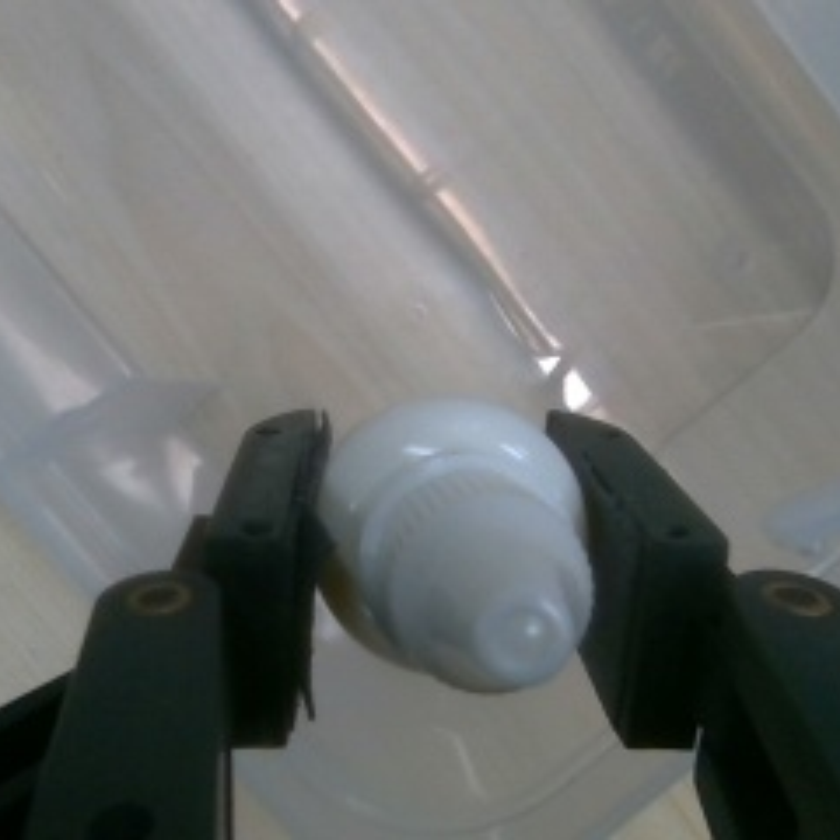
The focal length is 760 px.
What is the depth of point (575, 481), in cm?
9.0
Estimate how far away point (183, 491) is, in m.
0.21
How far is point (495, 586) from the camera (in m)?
0.07
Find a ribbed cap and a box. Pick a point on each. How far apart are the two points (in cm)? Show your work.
Ribbed cap: pixel (460, 561), depth ≈ 7.1 cm
Box: pixel (54, 225), depth ≈ 20.6 cm
Offset in the image plane ≈ 11.3 cm
Depth offset = 20.6 - 7.1 = 13.5 cm
Distance = sqrt(offset in the image plane^2 + depth offset^2) = sqrt(11.3^2 + 13.5^2) = 17.6 cm
